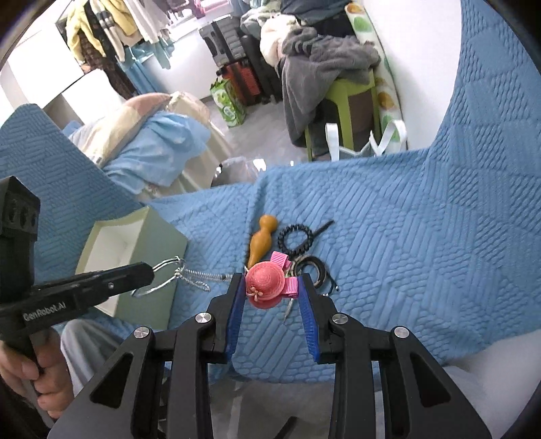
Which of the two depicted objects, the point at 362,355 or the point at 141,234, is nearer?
the point at 362,355

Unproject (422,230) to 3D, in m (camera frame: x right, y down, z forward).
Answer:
(0.228, 0.007, 0.245)

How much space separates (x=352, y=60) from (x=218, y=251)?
1.994ft

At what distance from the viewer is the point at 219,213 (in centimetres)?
37.8

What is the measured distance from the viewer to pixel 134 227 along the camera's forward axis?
1.115ft

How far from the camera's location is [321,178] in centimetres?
34.7

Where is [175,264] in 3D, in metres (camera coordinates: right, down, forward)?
(-0.159, 0.067, 0.328)

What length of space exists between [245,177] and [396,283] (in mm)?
955

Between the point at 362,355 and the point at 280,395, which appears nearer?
the point at 362,355

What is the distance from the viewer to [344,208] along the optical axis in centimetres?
30.5

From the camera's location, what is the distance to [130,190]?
0.482 metres

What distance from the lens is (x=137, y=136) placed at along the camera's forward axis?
0.521 metres

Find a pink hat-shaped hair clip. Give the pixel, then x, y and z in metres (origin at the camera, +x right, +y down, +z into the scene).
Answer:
(266, 282), at (-0.001, 0.033, 0.119)

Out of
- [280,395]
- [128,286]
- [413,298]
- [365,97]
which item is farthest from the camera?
[365,97]

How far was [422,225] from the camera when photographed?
248mm

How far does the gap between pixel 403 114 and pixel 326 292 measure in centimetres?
74.2

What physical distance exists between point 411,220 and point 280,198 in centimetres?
21.9

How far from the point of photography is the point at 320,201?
0.321 metres
